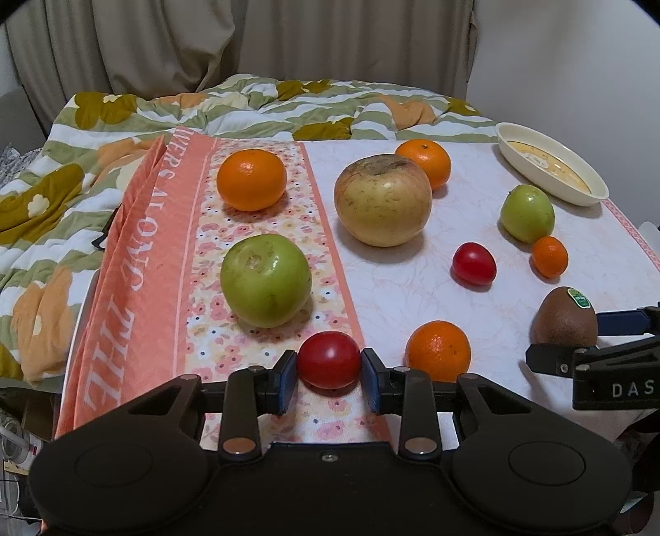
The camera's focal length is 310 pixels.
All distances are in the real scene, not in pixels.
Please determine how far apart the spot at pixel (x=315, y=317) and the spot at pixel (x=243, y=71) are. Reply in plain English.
Around 1.378 m, point to point.
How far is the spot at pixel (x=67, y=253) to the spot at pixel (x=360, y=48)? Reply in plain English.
Estimated: 1.394 m.
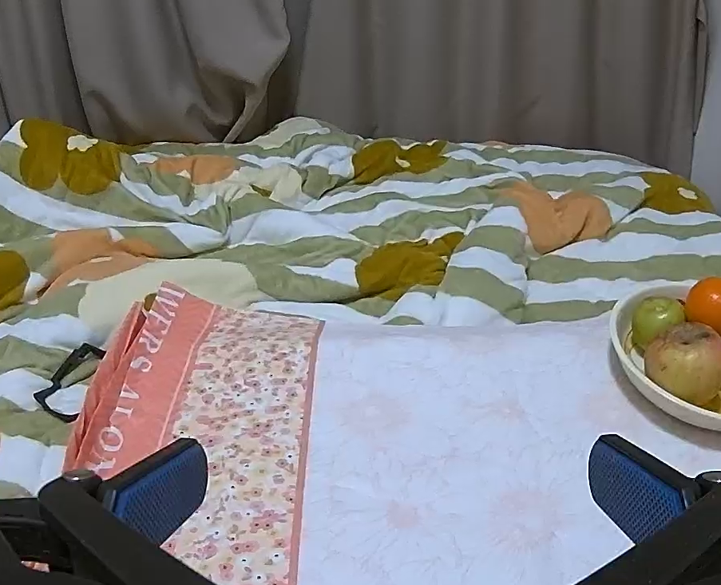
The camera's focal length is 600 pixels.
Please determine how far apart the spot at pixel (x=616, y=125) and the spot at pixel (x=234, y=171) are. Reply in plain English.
Around 1.084 m, point to point.
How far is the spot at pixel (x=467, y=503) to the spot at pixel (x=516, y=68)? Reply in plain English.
Estimated: 1.369 m.
